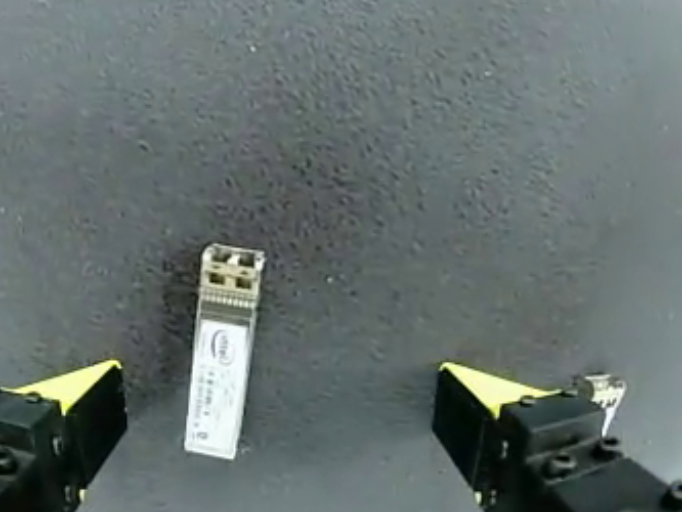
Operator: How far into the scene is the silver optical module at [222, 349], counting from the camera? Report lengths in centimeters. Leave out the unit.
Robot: 9.9
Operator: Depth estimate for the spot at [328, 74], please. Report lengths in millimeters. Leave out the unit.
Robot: 103
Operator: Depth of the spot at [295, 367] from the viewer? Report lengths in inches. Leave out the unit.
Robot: 4.4
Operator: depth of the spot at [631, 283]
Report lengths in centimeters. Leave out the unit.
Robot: 12.0
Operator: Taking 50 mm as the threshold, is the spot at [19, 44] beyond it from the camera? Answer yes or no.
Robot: yes
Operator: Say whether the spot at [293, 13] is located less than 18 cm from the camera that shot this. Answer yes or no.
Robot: yes
